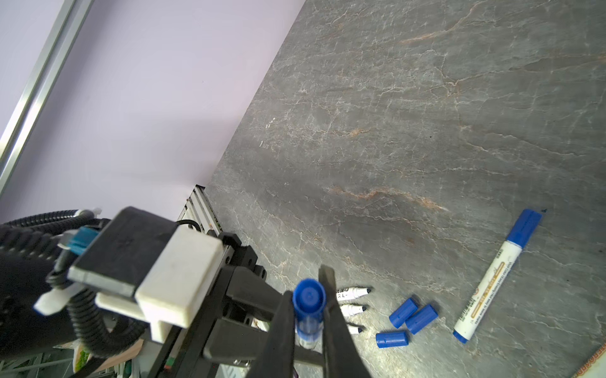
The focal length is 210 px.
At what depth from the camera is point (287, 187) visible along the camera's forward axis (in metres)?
0.442

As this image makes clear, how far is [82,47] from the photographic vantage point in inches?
17.97

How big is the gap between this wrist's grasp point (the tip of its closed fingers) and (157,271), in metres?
0.062

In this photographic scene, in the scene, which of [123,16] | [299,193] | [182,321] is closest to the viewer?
[182,321]

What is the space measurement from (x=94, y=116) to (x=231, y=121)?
32.2 centimetres

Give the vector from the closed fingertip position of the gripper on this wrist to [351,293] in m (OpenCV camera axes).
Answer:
(0.061, 0.090, 0.191)

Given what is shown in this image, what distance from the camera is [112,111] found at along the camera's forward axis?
1.720 feet

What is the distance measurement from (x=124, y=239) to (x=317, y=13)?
26.33 inches

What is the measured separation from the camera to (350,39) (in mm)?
457

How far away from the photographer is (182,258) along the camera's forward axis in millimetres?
90

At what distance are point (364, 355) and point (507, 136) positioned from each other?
296mm

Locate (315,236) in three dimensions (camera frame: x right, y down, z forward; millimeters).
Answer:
(14, 86, 362)

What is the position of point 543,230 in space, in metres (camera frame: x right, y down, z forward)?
(0.226, 0.043, 0.202)

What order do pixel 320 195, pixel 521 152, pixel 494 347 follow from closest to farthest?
1. pixel 494 347
2. pixel 521 152
3. pixel 320 195

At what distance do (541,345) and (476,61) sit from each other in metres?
0.303

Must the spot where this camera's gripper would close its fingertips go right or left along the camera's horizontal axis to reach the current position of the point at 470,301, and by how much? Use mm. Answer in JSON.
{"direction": "right", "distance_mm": 164}

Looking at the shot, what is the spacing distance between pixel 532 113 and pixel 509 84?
0.045m

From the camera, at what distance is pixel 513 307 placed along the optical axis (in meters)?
0.200

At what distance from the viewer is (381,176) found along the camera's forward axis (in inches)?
12.60

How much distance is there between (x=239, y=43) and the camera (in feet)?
1.977

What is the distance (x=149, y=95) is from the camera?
54.8 cm

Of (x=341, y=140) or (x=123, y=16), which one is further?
(x=123, y=16)

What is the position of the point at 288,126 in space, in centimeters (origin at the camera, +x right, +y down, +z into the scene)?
(-4.3, -12.4, 50.3)

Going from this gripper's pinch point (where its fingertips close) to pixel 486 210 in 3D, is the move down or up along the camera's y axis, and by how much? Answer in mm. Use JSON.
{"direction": "up", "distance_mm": 21}

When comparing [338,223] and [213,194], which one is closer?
[338,223]

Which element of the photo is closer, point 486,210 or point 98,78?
point 486,210

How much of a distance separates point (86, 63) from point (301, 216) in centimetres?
57.2
